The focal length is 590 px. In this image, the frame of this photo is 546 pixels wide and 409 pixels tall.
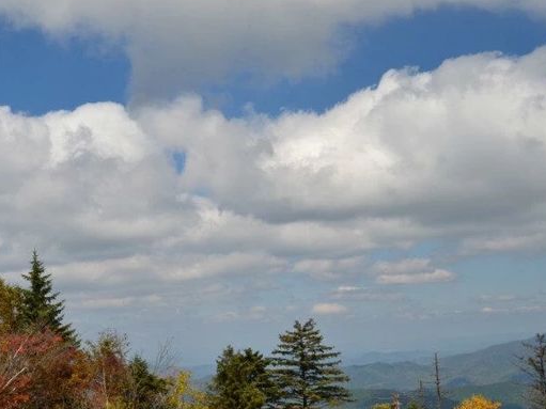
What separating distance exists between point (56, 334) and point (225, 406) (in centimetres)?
2164

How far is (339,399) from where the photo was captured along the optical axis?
65.6 meters

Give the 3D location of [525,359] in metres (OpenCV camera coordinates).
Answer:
(31.96, 19.74, 75.19)

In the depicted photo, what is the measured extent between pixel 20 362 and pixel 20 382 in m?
2.12

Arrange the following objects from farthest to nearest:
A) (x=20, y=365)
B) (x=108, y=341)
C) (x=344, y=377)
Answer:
(x=344, y=377) → (x=108, y=341) → (x=20, y=365)

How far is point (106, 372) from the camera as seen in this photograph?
5060cm

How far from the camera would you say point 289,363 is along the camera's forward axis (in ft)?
219

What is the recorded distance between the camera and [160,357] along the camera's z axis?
50234mm

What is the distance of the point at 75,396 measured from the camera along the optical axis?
49.4m

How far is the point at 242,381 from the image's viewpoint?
68.4 metres

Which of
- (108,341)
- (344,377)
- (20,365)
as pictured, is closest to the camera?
(20,365)

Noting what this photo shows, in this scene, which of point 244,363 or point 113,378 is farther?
point 244,363

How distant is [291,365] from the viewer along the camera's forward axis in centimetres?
6682

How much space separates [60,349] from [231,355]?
87.4ft

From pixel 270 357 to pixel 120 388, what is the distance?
2336 centimetres

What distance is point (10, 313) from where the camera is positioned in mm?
57697

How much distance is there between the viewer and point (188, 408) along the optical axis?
4711cm

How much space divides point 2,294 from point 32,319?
552 cm

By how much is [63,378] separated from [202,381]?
26135mm

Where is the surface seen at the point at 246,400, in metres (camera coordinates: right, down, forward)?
(-3.03, 22.23, 65.85)

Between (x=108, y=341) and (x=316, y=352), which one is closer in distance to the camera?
(x=108, y=341)

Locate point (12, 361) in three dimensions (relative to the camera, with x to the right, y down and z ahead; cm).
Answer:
(-1942, 1172, 4319)

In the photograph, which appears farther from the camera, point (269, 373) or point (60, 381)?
point (269, 373)
